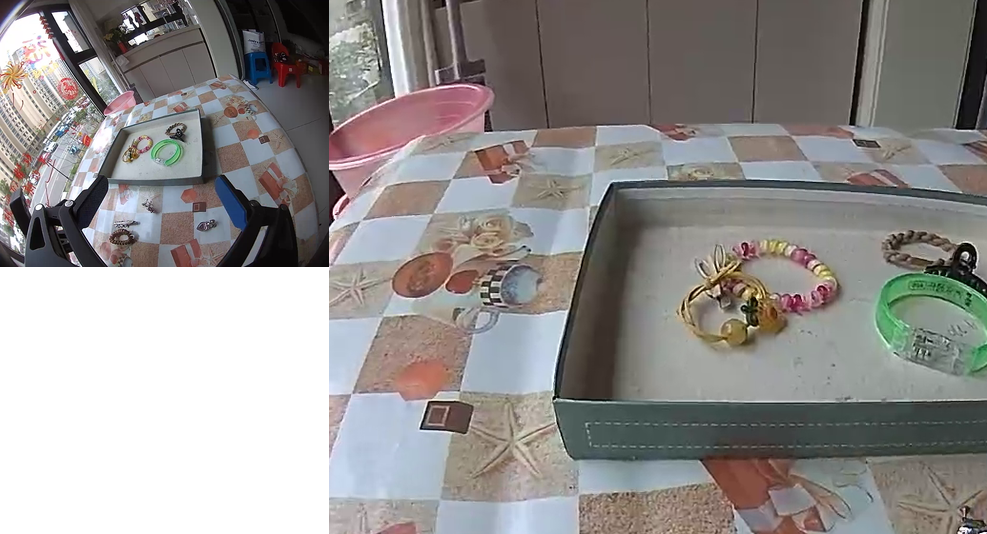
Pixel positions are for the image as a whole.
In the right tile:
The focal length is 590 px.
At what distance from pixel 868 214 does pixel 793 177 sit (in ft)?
0.331

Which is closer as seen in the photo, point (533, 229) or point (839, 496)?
point (839, 496)

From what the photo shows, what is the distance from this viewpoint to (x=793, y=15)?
1.481m

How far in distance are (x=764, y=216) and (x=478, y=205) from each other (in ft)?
0.723

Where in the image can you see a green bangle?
[942, 322]

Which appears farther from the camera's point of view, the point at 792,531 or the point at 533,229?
the point at 533,229

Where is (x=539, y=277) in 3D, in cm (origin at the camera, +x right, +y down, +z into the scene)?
(-7.5, 0.6, 37.0)

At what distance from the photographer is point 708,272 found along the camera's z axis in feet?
1.175

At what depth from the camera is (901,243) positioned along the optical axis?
0.387 metres

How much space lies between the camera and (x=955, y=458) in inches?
9.18

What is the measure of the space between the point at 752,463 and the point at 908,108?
4.968 ft

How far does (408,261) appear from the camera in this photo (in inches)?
15.17

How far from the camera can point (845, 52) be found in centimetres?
153.6

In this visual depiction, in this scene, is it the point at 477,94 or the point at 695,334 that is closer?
the point at 695,334

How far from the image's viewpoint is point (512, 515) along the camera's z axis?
0.223m

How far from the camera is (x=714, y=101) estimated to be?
162.7 cm

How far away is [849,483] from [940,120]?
5.114 ft

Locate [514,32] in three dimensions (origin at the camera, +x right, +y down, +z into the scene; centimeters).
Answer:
(-39.1, -64.6, 147.8)
